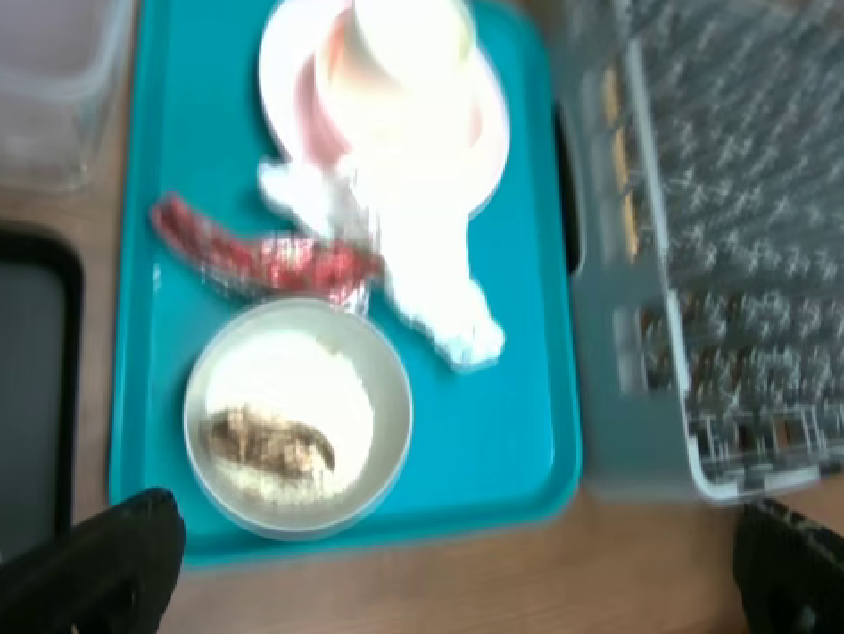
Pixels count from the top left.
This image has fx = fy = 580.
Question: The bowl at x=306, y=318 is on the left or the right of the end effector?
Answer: Left

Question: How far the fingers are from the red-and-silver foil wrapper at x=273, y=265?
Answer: 264 mm

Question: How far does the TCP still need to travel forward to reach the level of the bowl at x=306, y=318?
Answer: 230 mm

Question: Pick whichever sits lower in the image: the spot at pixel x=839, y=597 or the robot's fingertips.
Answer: The spot at pixel x=839, y=597

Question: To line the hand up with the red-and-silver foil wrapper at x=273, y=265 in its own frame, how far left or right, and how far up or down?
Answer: 105 mm to the left and 48 mm down

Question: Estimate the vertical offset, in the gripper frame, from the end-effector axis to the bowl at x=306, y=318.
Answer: 78 mm down

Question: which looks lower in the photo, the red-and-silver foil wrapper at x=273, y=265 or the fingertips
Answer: The fingertips

